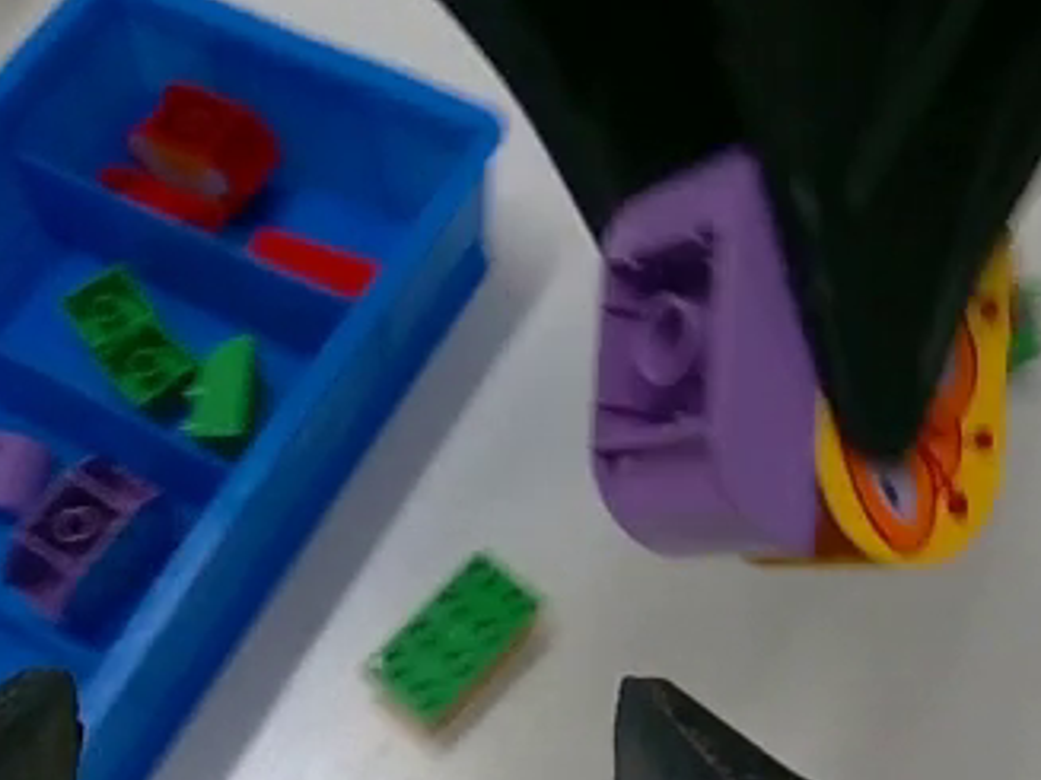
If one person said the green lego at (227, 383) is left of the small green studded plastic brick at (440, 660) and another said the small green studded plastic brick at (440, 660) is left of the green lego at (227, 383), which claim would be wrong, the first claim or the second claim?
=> the second claim
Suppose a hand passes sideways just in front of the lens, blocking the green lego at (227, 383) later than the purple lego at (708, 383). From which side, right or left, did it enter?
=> right
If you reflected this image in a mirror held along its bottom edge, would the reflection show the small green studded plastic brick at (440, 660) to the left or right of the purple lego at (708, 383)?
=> left
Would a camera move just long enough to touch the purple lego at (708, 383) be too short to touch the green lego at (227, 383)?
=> yes
